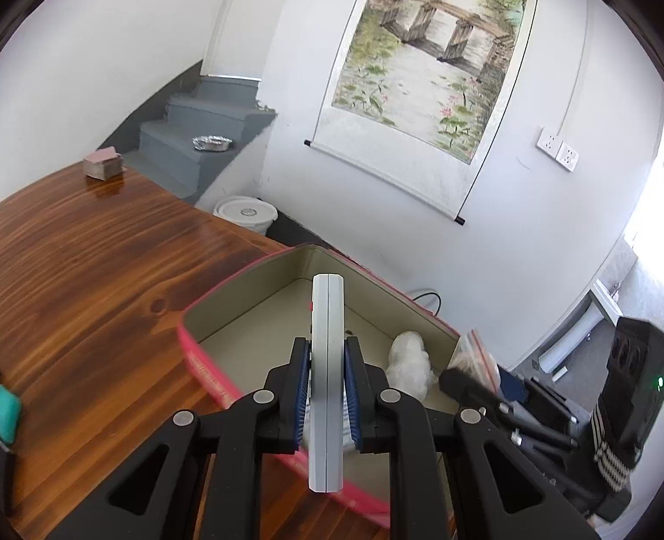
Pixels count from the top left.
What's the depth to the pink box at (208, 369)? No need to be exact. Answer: ~15 centimetres
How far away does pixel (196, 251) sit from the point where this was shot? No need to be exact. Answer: ~30 centimetres
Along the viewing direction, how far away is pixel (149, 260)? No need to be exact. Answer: ~26 centimetres
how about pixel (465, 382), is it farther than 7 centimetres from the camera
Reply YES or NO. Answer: YES
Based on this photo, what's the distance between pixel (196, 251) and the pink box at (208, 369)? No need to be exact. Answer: ~19 centimetres
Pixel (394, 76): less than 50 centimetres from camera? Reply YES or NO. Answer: NO
